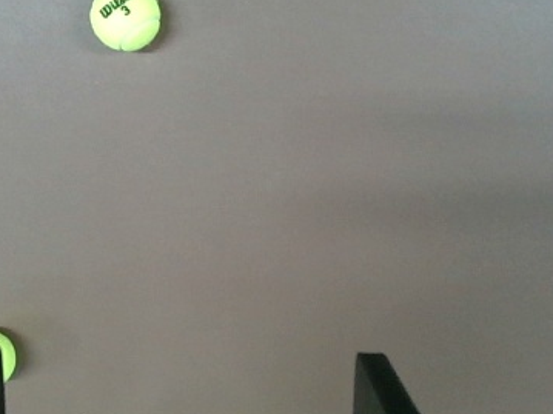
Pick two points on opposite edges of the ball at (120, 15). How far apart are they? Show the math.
True size ≈ 6.5 cm
Opposite edges: (91, 15), (159, 15)
Size in pixels = 159 − 91 = 68 px
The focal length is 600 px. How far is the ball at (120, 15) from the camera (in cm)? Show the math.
Distance from the camera = focal length × true size ÷ size in pixels = 600 × 6.5 ÷ 68 = 57.4 cm
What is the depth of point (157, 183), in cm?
66.2
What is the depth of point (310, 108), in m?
0.640
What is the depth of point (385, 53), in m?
0.626
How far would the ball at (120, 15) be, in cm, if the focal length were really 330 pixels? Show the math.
Distance from the camera = focal length × true size ÷ size in pixels = 330 × 6.5 ÷ 68 = 31.5 cm
